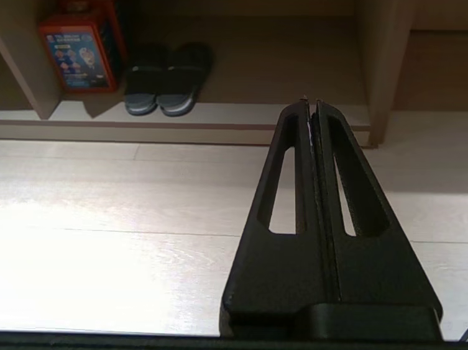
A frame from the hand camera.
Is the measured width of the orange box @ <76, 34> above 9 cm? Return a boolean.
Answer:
True
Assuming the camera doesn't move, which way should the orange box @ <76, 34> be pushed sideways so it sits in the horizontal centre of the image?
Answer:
Right.
